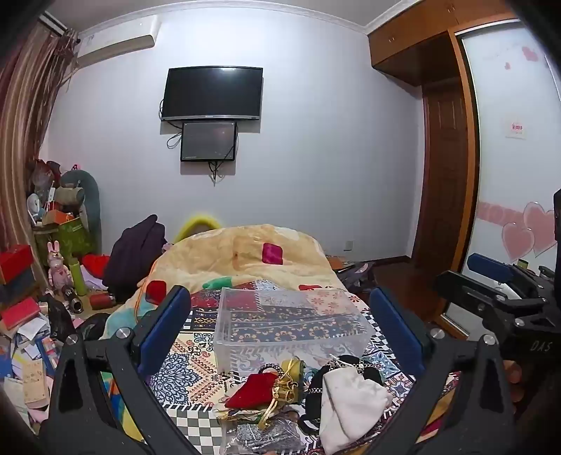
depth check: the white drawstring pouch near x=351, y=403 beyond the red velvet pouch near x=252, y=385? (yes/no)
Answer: no
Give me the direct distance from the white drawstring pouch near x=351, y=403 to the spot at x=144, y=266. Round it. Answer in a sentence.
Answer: The segment joining the white drawstring pouch near x=351, y=403 and the spot at x=144, y=266 has a length of 0.8 m.
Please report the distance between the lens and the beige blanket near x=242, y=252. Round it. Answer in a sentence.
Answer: From the viewpoint of this photo, the beige blanket near x=242, y=252 is 0.8 m away.
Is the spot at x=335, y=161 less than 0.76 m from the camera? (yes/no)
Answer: no
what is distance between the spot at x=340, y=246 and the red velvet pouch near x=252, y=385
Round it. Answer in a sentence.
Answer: The actual distance between the spot at x=340, y=246 and the red velvet pouch near x=252, y=385 is close to 1.8 m.
